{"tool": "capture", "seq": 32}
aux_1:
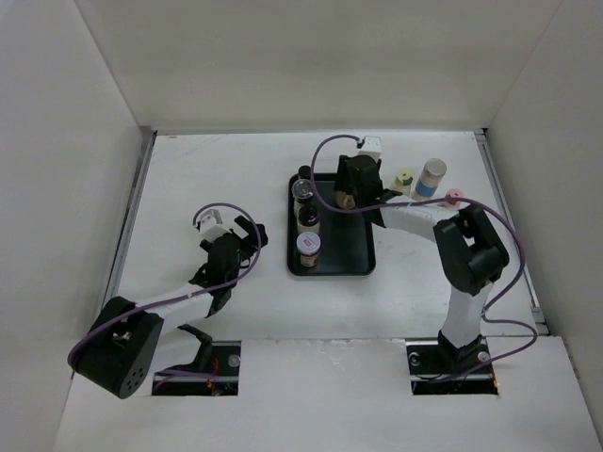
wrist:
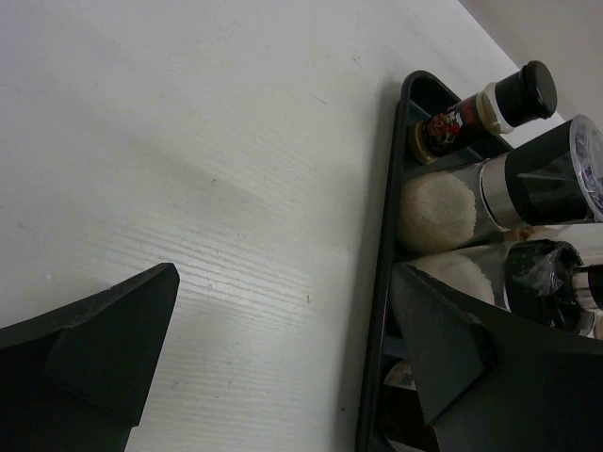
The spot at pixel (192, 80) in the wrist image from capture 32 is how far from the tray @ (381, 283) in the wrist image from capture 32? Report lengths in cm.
17.9 centimetres
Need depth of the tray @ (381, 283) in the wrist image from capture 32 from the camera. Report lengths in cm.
25.5 centimetres
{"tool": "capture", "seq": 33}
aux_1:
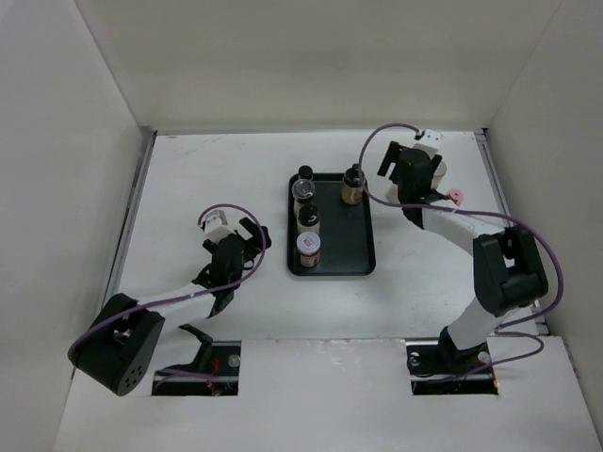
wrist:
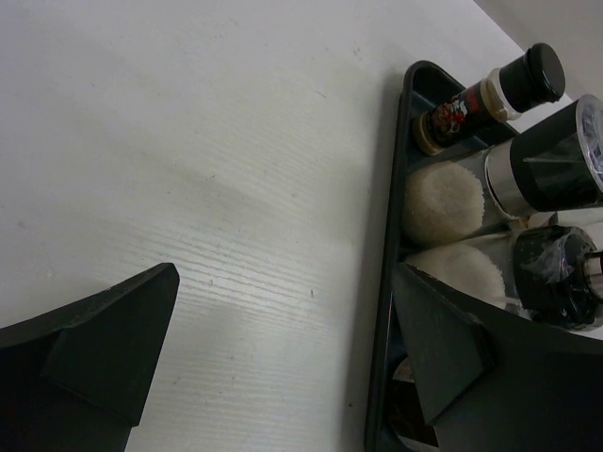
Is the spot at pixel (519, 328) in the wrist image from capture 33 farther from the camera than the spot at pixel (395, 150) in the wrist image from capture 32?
no
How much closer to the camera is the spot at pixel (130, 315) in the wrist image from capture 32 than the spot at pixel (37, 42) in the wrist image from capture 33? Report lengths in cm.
7.0 centimetres
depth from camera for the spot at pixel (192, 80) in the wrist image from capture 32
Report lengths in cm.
21.9 centimetres
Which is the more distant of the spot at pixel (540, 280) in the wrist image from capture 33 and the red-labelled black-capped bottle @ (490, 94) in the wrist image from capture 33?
the red-labelled black-capped bottle @ (490, 94) in the wrist image from capture 33
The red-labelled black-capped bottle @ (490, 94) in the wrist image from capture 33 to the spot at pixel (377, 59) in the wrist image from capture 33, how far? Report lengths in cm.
10.4 centimetres
